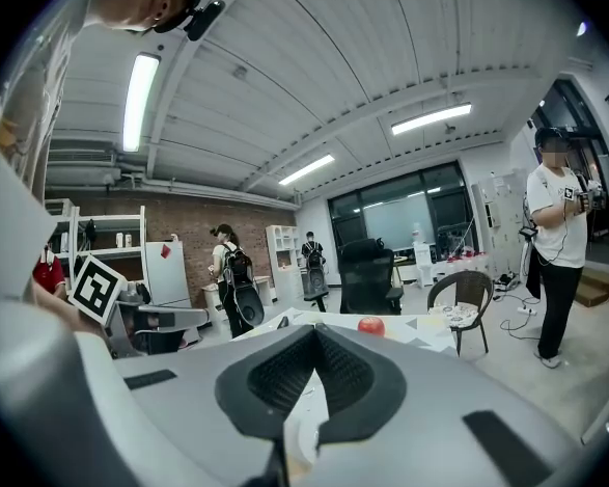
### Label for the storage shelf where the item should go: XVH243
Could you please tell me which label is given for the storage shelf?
XVH243

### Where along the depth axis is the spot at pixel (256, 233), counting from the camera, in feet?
12.6 ft.

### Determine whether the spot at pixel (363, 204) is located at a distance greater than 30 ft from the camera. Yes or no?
No.

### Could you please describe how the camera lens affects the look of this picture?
Wide fisheye distortion with dark corners.

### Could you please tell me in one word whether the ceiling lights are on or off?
On

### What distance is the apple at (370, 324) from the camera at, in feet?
1.3 ft.

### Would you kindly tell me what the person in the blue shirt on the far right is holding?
Their shirt is white; they're holding a dark device.

